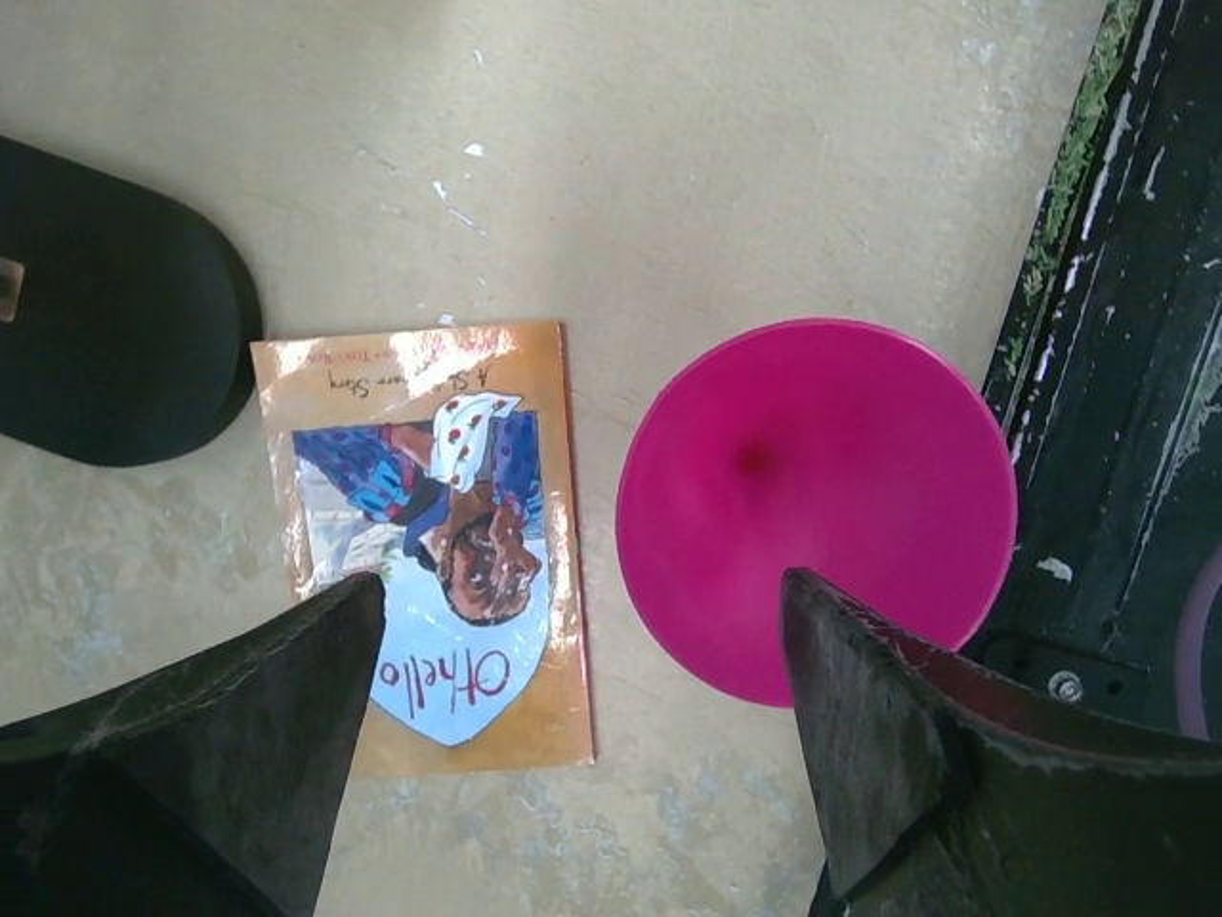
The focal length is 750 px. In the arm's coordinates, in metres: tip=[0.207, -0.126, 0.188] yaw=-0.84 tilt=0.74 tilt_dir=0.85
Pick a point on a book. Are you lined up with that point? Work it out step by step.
Book: pixel (430, 545)
Where the gripper would land, going straight down: (639, 482)
Error right in the picture ≈ -0.090 m
Error up in the picture ≈ -0.029 m
Picture right, in the arm's axes = (cos(yaw), sin(yaw)) = (cos(-0.84), sin(-0.84)) = (0.667, -0.745)
Picture up, in the arm's axes = (-sin(yaw), cos(yaw)) = (0.745, 0.667)
Move = error right × picture right + error up × picture up = -0.090 × (0.667, -0.745) + (-0.029) × (0.745, 0.667) = (-0.082, 0.048) m
Goal = tip + move = (0.207, -0.126) + (-0.082, 0.048) = (0.125, -0.078) m
Length of the move = √((-0.082)² + 0.048²) = 0.095 m
Lined up (within 0.02 m)? 0.095 ≥ 0.02, so no
